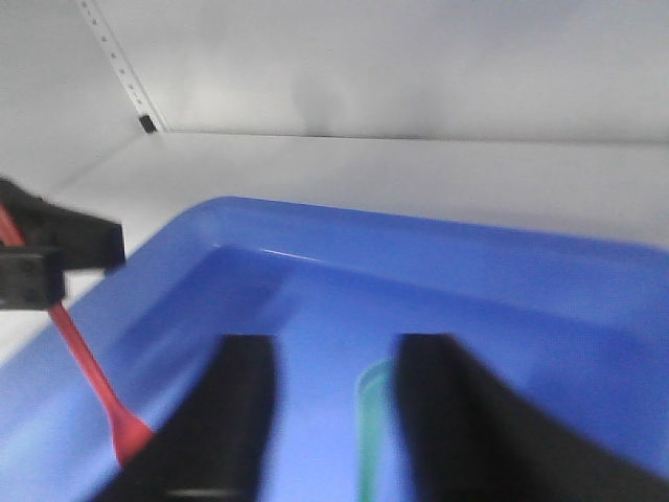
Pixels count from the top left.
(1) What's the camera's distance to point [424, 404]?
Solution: Approx. 0.087 m
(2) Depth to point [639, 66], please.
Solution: Approx. 0.312 m
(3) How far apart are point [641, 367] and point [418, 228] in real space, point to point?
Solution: Approx. 0.119 m
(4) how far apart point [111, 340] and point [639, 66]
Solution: Approx. 0.362 m
